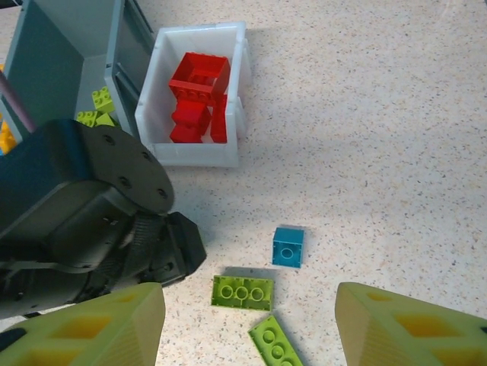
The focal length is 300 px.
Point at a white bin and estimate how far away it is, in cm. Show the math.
Position in the image: (224, 38)
Edge pixels: (191, 165), (195, 26)
Size in pixels = √((195 - 191)² + (165 - 26)²) = 139 px
Physical size ≈ 18.6 cm
Depth = focal length · physical size / size in pixels = 300 · 18.6 / 139 = 40.1 cm
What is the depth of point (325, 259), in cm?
32.9
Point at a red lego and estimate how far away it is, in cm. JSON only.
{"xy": [218, 123], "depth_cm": 38.6}
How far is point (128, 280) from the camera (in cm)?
21.2
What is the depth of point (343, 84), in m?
0.410
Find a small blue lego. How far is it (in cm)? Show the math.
Position in the image: (288, 239)
Edge pixels: (285, 265), (289, 228)
Size in pixels = √((289 - 285)² + (265 - 228)²) = 37 px
Physical size ≈ 4.0 cm
Depth = focal length · physical size / size in pixels = 300 · 4.0 / 37 = 32.4 cm
